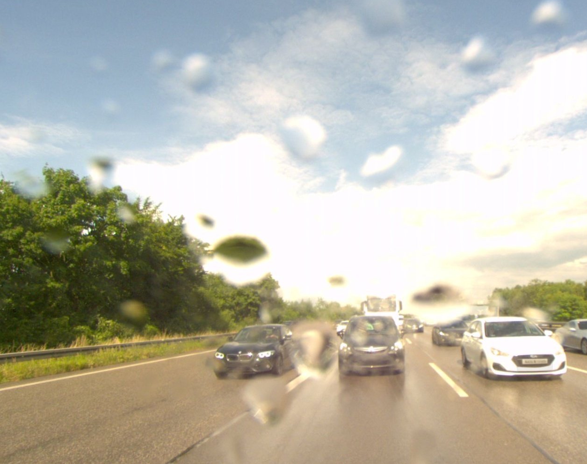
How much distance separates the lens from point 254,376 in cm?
1075

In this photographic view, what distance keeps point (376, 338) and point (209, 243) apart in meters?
22.9

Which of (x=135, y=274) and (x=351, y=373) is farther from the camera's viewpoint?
(x=135, y=274)

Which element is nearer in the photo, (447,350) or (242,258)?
(447,350)

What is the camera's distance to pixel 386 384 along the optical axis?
9.78m

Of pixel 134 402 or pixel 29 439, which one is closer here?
pixel 29 439

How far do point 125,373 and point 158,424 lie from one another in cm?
907

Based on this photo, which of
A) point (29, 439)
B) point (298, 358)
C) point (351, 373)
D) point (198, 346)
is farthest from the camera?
point (198, 346)

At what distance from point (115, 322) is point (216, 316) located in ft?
43.5

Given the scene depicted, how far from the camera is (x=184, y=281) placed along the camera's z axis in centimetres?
3110

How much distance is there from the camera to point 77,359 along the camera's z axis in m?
16.6

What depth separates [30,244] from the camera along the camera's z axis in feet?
66.9

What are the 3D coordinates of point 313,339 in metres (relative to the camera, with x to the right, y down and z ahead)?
(1.62, 8.40, 32.59)

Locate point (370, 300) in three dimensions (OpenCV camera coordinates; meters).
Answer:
(5.83, 5.08, 30.88)

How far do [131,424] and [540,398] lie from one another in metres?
7.41

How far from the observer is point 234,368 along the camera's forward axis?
10748 mm

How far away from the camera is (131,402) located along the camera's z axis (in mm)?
9021

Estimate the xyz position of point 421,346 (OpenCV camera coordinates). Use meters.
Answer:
(6.80, 5.97, 21.22)

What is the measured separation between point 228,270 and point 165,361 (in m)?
34.1

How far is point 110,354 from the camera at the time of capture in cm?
1809

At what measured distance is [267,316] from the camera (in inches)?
2283

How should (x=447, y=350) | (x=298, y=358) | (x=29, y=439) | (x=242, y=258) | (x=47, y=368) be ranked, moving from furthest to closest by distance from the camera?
(x=242, y=258), (x=447, y=350), (x=47, y=368), (x=298, y=358), (x=29, y=439)

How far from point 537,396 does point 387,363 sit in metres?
4.07
